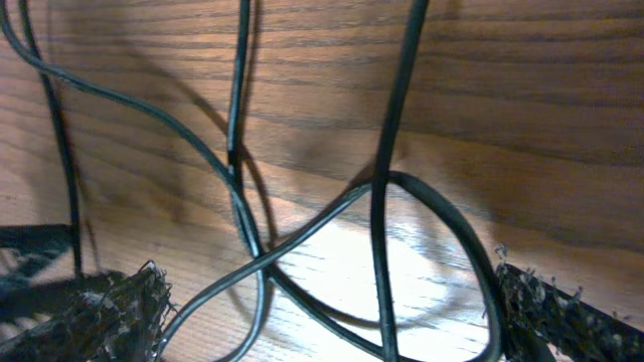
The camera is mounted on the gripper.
- At what distance from the camera does the spot at 546,79 appear?
a: 10.2cm
b: 7.2cm
c: 20.3cm
d: 14.4cm
- a: 10.2cm
- Find the distance between the spot at 128,50 and the camera.
a: 7.1cm
b: 17.2cm
c: 11.1cm
d: 4.6cm
- b: 17.2cm
- From the camera's point of view, how much farther is the spot at 121,201 than the spot at 397,126?
a: 6.5cm
b: 3.0cm
- a: 6.5cm
- Camera distance of the spot at 423,251?
a: 12.3cm
b: 7.8cm
c: 5.0cm
d: 19.3cm
- a: 12.3cm
- Please tell me whether the spot at 232,39 or the spot at 92,84 is farther from the camera.
a: the spot at 232,39
b: the spot at 92,84
- b: the spot at 92,84
- Give me the direct distance from the spot at 92,84 to the spot at 546,79.
a: 80.7cm
b: 42.1cm
c: 22.0cm
d: 154.6cm
- c: 22.0cm
